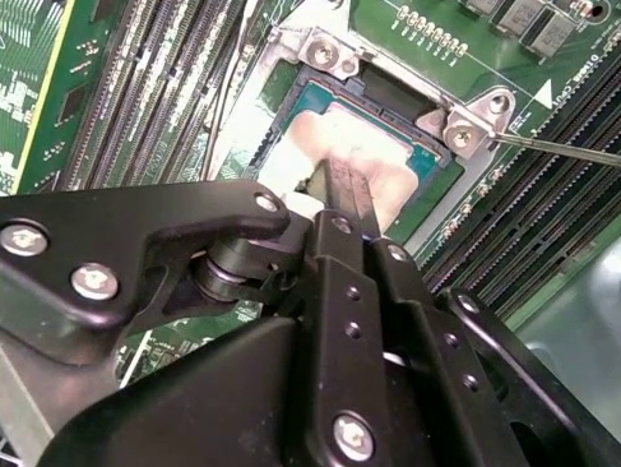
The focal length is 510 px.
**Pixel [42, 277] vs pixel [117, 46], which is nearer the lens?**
pixel [42, 277]

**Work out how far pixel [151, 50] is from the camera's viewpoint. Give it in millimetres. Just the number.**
141

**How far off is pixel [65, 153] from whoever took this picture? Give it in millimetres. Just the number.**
154

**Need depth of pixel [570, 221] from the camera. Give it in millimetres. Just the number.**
164

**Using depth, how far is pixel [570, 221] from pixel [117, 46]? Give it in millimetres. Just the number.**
148

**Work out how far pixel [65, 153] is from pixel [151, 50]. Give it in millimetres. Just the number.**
43

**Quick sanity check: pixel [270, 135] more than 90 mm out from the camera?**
Yes

